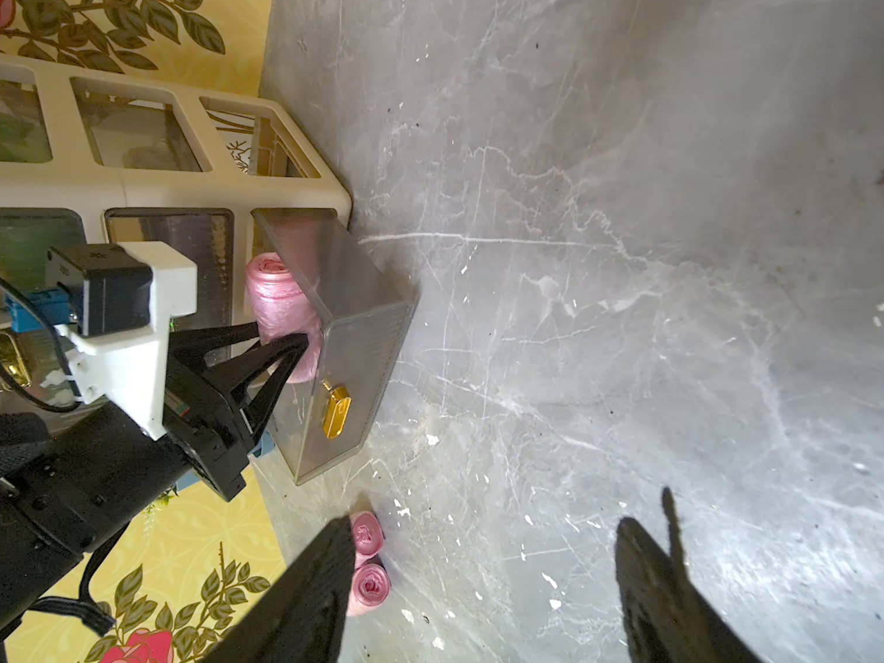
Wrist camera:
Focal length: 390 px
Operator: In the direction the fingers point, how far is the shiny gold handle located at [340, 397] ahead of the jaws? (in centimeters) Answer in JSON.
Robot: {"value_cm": 16}
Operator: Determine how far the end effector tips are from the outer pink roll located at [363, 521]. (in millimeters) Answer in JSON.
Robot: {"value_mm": 345}
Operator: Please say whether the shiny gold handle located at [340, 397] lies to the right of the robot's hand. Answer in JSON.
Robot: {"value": false}
